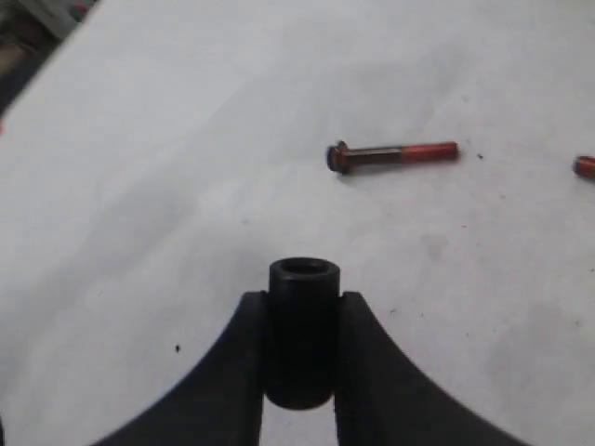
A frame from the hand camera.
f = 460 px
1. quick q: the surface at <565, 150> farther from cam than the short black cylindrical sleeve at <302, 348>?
yep
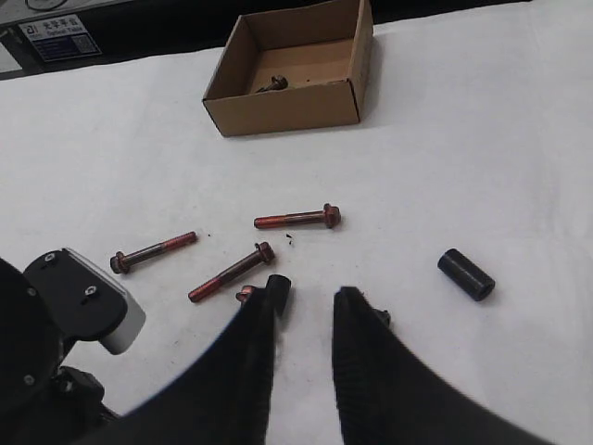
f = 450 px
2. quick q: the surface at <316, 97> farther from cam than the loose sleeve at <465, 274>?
yep
